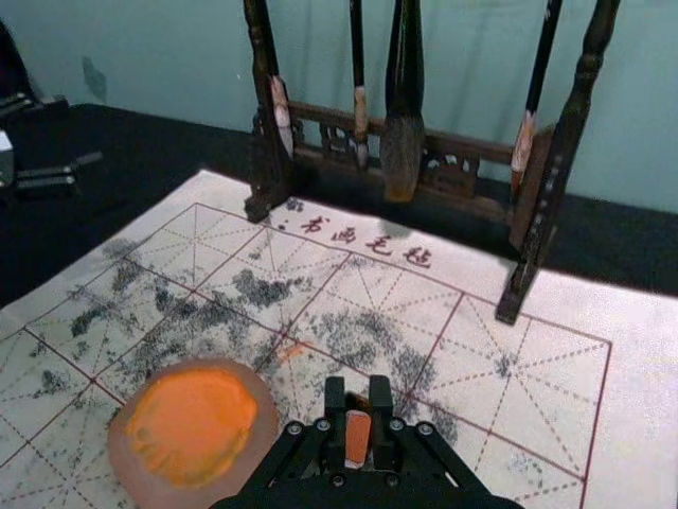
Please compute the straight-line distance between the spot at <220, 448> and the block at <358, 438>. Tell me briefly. Around 12.3 centimetres, point to point.
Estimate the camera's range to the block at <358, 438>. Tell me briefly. The block at <358, 438> sits about 14.5 centimetres away.
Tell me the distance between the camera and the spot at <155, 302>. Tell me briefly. Around 34.8 centimetres.
